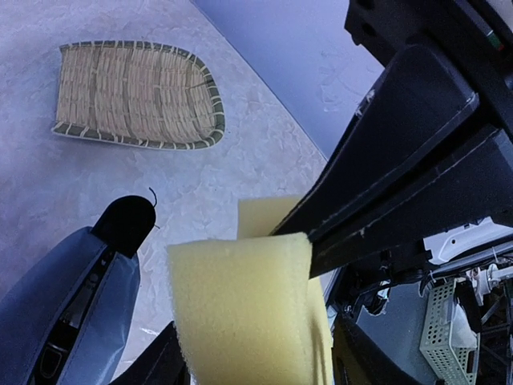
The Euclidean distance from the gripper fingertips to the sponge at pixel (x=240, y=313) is 1.7 in.
